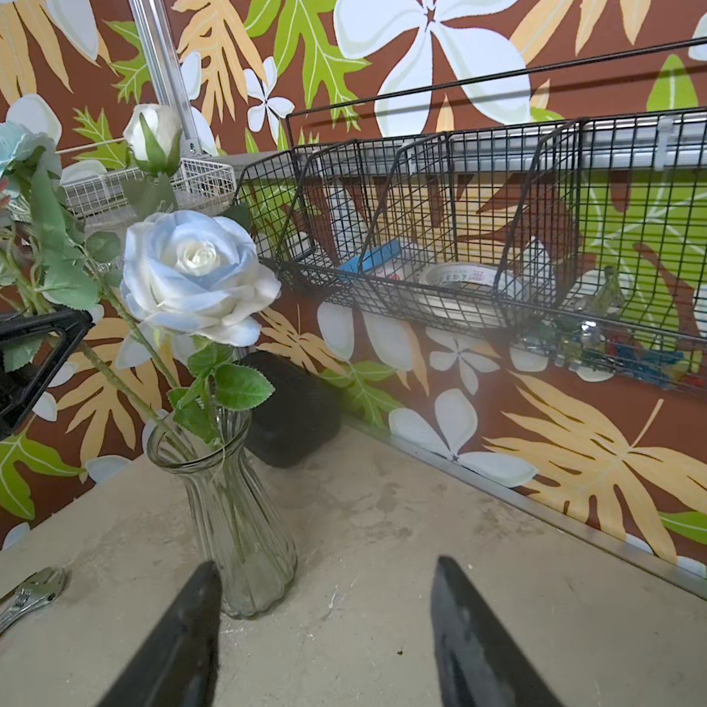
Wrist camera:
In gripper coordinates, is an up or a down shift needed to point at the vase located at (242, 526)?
Down

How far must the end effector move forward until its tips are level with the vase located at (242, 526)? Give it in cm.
Roughly 23.6 cm

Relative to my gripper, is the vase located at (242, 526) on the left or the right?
Left

